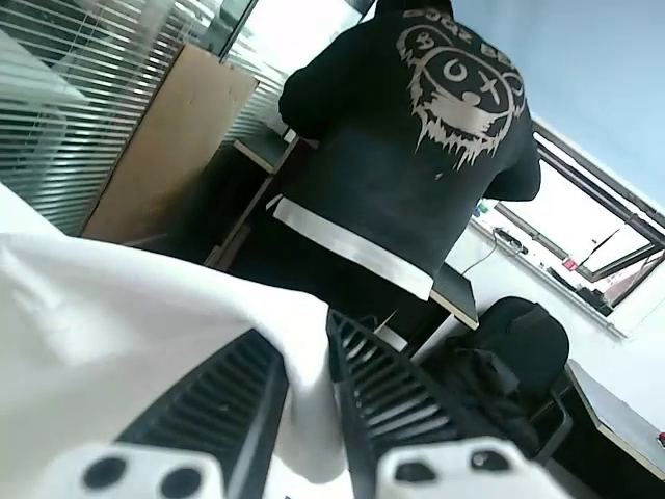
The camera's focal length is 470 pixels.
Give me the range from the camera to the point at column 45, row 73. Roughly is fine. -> Roughly 1.09 m.
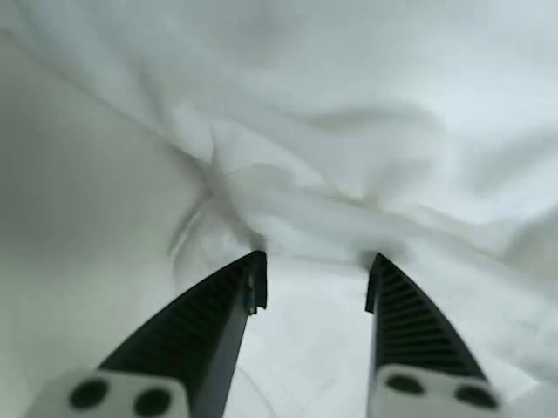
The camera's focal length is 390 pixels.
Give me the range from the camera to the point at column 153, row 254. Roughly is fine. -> Roughly 0.14 m.
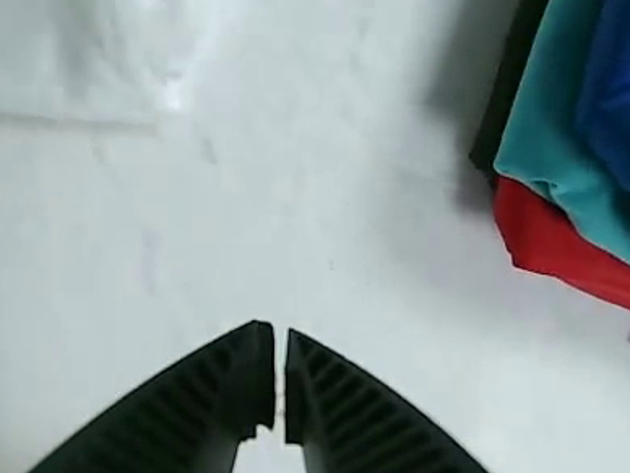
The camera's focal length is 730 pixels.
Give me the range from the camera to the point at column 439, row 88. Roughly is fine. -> Roughly 0.27 m.
